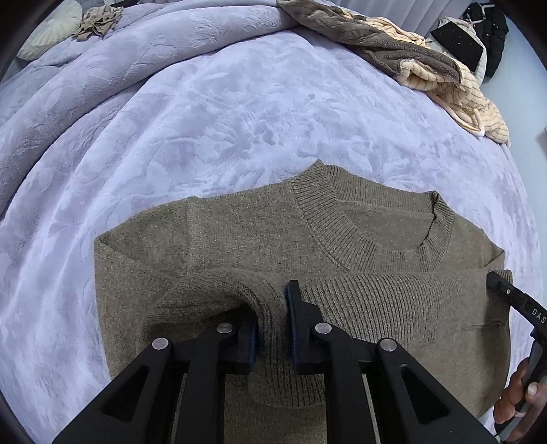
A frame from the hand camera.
Would you say point (350, 195) sits under 100 mm away from the camera?
Nope.

What's nearer the camera in this picture, point (437, 232) or point (303, 53)?
Point (437, 232) is in front.

Distance from camera to point (277, 86) minus distance to point (306, 262): what is it?
Estimated 49 mm.

Depth estimate for point (272, 120), please.
169 mm from the camera.

I want to know how far point (303, 53) is from point (306, 262).
About 317 mm, straight-line.

camera to point (248, 283) distance pls
The camera is 100 mm from point (248, 283).

How far does point (272, 120) sit from point (277, 86)?
That's roughly 59 mm.

